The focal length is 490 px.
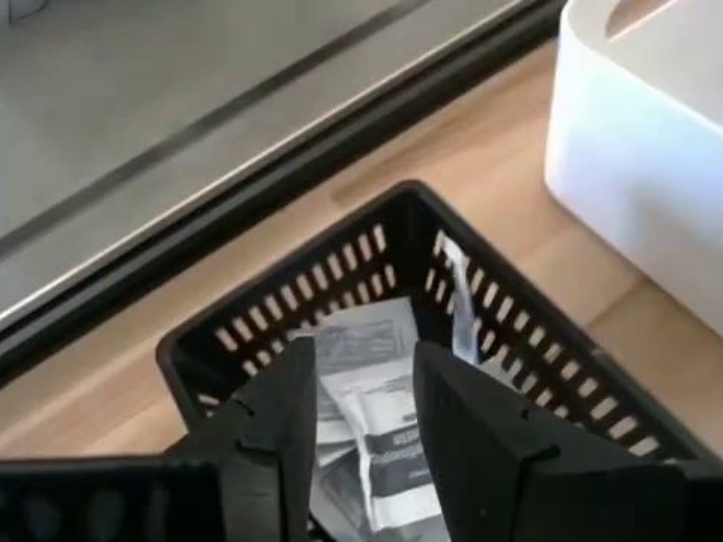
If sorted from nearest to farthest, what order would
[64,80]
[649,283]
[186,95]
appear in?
1. [649,283]
2. [186,95]
3. [64,80]

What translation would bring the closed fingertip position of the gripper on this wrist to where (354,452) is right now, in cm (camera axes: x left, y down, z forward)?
(0.4, 4.2, 5.8)

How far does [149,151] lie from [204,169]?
0.231 meters

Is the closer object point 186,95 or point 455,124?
point 455,124

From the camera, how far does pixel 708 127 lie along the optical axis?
0.144 metres

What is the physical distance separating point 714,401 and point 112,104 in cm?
190.4

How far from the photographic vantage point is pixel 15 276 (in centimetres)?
131.5

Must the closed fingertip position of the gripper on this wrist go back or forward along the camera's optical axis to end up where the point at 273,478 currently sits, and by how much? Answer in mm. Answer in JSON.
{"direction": "back", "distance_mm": 50}

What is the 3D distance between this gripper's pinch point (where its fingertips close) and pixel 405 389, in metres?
0.065

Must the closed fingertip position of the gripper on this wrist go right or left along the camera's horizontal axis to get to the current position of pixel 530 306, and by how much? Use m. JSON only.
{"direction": "right", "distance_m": 0.050}

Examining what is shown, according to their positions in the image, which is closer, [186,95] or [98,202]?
[98,202]

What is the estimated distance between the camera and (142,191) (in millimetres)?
1428

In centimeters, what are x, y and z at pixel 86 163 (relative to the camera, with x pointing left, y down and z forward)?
(89.8, -35.2, 152.5)

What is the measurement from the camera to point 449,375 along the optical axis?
87mm

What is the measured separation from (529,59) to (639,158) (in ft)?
0.442

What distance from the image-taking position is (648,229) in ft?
0.625

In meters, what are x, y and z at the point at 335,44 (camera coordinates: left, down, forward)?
(0.092, -0.770, 1.656)

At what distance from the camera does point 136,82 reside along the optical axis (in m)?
1.714

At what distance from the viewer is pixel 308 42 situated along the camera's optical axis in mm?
1685

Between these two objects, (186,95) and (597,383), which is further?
(186,95)

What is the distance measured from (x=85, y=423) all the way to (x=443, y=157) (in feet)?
0.696

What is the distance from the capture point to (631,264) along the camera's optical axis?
21.4 cm

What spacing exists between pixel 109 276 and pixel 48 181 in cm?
159.0

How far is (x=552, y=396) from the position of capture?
16.7cm

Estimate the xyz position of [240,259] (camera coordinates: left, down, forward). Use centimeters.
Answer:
(6.0, -0.6, 23.7)

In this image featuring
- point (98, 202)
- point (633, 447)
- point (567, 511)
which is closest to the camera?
point (567, 511)

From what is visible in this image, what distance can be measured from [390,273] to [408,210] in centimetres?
3.1
